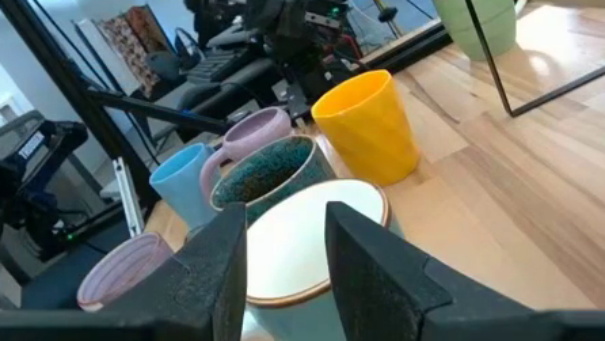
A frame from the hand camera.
1. Drawing a vertical line through the orange mug located at x=358, y=114, how many of the lilac mug located at x=266, y=125 and the orange mug located at x=358, y=114 lie strictly to its left in the picture: none or one?
one
2. In the camera's view, should the gripper head left or right to get from the orange mug located at x=358, y=114 to the lilac mug located at x=266, y=125?
left
